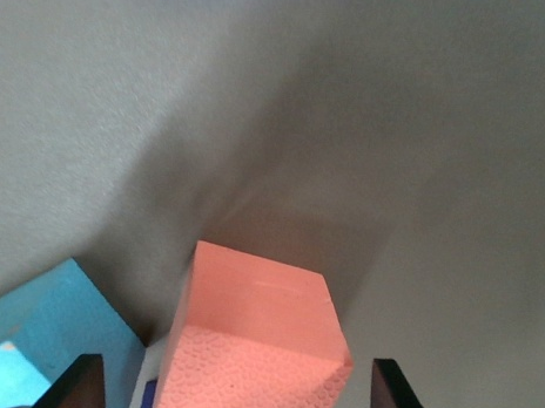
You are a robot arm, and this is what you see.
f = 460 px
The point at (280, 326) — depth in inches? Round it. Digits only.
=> 6
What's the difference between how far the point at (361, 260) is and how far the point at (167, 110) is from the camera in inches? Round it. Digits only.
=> 1
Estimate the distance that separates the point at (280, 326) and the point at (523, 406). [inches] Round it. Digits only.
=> 7
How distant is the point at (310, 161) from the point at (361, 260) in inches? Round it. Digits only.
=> 2
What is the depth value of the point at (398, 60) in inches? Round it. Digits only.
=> 7
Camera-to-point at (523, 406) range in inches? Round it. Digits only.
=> 10
